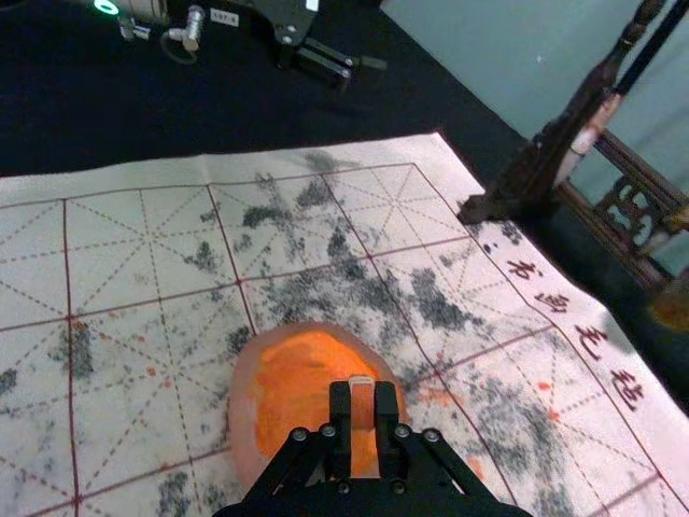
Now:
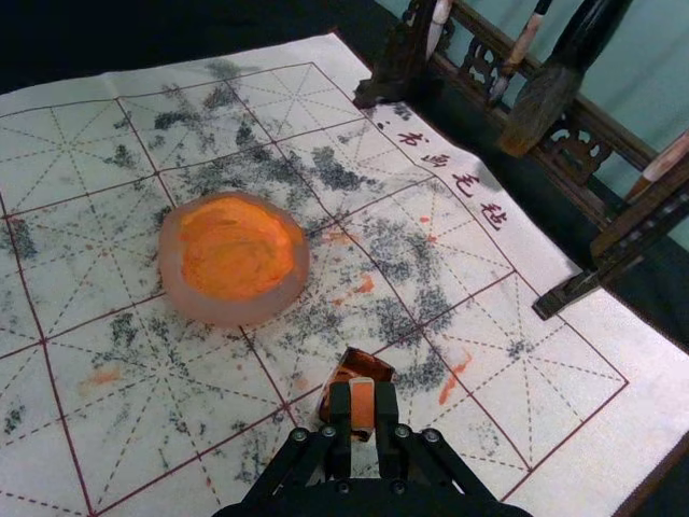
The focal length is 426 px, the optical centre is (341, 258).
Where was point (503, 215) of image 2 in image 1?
[638, 389]
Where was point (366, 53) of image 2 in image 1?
[472, 159]
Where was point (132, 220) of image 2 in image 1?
[204, 340]
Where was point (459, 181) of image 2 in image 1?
[583, 336]
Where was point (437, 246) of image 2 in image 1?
[560, 426]
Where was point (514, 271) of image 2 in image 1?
[658, 476]
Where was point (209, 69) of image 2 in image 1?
[306, 160]
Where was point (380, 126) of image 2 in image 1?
[487, 249]
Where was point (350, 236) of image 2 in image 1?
[453, 396]
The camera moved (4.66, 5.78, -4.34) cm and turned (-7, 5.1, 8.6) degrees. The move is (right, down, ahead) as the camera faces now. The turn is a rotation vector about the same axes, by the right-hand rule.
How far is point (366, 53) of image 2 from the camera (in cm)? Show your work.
Same point in image 1: (472, 159)
Lens distortion: small
Without the rotation = (472, 159) rotated by (7, -5.1, -8.6) degrees = (416, 89)
Disparity in x = 416 - 366 = 50 px
Pixels from centre = 416 - 341 = 75 px
Depth = (focal length * move right - pixels from centre * move ahead) / disparity = (426 * 4.66 - 75 * (-4.34)) / 50 = (1985.16 - (-325.5)) / 50 = 2310.66 / 50 = 46.2 cm
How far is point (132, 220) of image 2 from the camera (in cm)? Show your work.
Same point in image 1: (204, 340)
Lens distortion: small
Without the rotation = (204, 340) rotated by (7, -5.1, -8.6) degrees = (174, 311)
Disparity in y = 311 - 220 = 91 px
Pixels from centre = 311 - 258 = 53 px
Depth = (focal length * move down - pixels from centre * move ahead) / disparity = (426 * 5.78 - 53 * (-4.34)) / 91 = (2462.28 - (-230.02)) / 91 = 2692.3 / 91 = 29.6 cm
